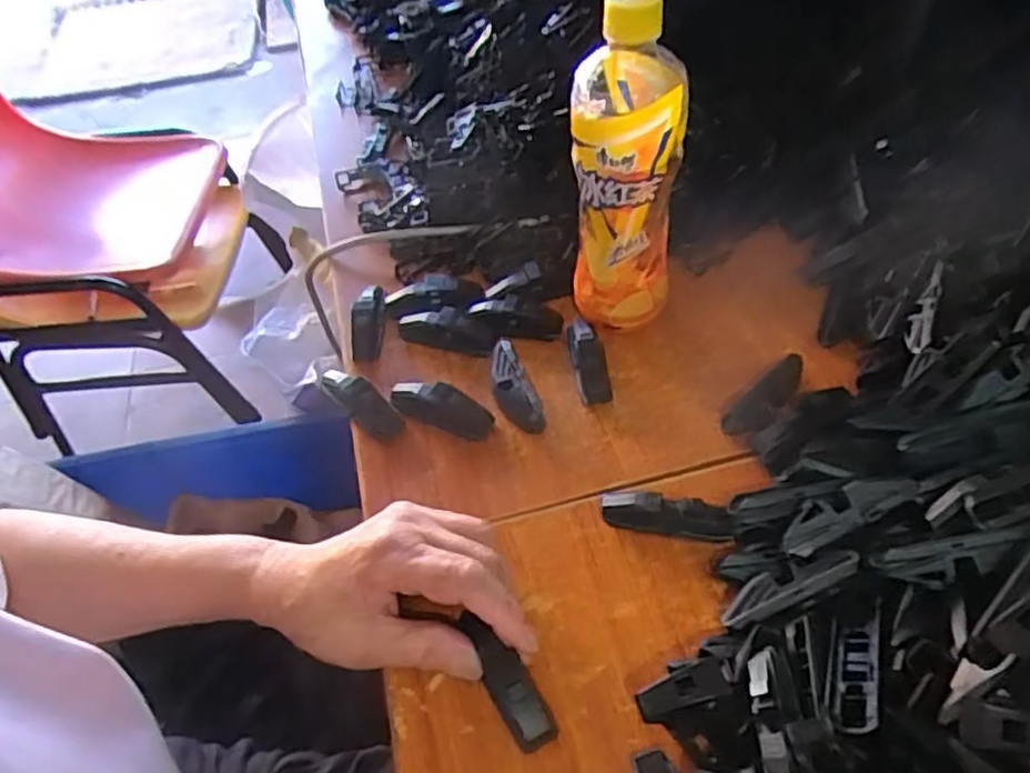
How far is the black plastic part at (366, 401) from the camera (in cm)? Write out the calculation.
Opposite edges: (329, 370), (395, 437)
True size ≈ 6.3 cm
Size in the image = sqrt((395 - 329)^2 + (437 - 370)^2) = 94 px
Focal length ≈ 730 px
Depth = focal length * true size / size in the image = 730 * 6.3 / 94 = 48.9 cm
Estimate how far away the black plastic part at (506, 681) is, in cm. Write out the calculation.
Opposite edges: (465, 611), (541, 747)
True size ≈ 7.5 cm
Size in the image = sqrt((541 - 465)^2 + (747 - 611)^2) = 156 px
Depth = focal length * true size / size in the image = 730 * 7.5 / 156 = 35.1 cm
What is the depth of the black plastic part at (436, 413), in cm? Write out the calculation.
Opposite edges: (392, 388), (494, 426)
True size ≈ 7.1 cm
Size in the image = sqrt((494 - 392)^2 + (426 - 388)^2) = 109 px
Depth = focal length * true size / size in the image = 730 * 7.1 / 109 = 47.6 cm
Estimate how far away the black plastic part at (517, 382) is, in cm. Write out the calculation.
Opposite edges: (496, 344), (540, 433)
True size ≈ 6.6 cm
Size in the image = sqrt((540 - 496)^2 + (433 - 344)^2) = 99 px
Depth = focal length * true size / size in the image = 730 * 6.6 / 99 = 48.7 cm
